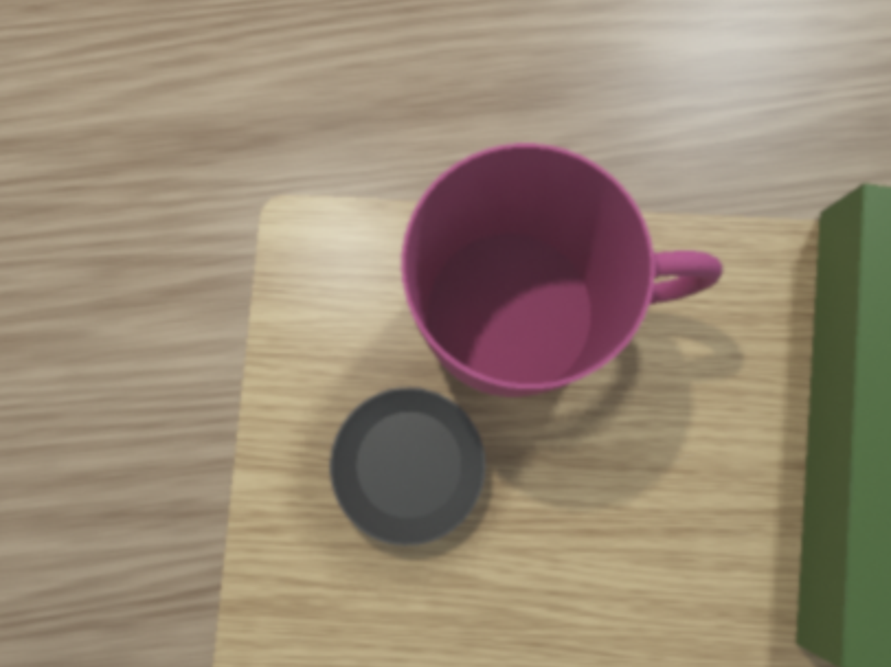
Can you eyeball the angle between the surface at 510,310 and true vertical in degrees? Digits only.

90

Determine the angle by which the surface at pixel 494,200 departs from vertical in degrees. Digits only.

3

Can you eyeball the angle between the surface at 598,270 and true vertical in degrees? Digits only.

4

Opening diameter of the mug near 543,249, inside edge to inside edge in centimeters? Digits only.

9

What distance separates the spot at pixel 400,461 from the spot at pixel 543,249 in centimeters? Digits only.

12

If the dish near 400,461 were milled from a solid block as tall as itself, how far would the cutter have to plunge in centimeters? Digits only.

1

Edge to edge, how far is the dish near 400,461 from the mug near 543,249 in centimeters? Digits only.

1

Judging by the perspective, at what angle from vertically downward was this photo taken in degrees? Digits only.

10

